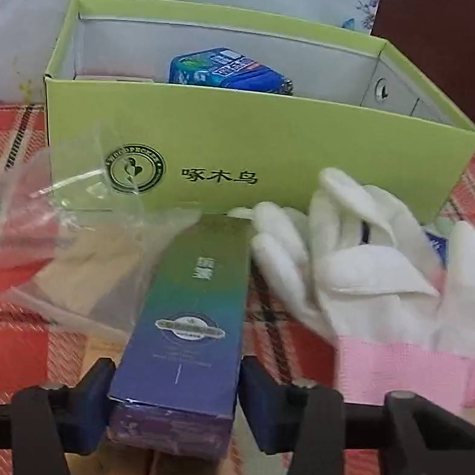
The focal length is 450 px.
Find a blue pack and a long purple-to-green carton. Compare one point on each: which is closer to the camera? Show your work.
Blue pack: pixel (226, 71), depth ≈ 26.0 cm
Long purple-to-green carton: pixel (184, 326), depth ≈ 15.0 cm
Comparison: 15.0 < 26.0
Closer to the camera: long purple-to-green carton
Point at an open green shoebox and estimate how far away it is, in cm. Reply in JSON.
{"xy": [244, 150], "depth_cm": 24.5}
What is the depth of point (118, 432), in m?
0.125
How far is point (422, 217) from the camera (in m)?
0.302
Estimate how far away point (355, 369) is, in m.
0.196
